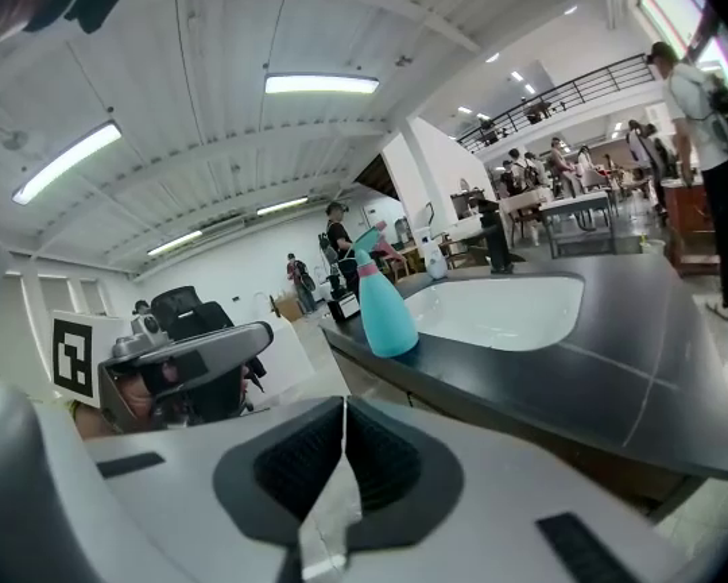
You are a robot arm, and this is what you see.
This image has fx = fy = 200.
<question>Estimate how far the surface at (171, 213) lies from the surface at (398, 189) in the physical scene.</question>
<answer>about 416 cm</answer>
<question>Tell me if the surface at (171, 213) is nearer to the camera than 500 cm.</question>
<answer>yep</answer>
<question>Guess how far the surface at (397, 205) is from the lens.</question>
<answer>about 523 cm</answer>
<question>camera to the surface at (472, 319) longer than camera to the surface at (483, 170)?</question>
<answer>nope</answer>
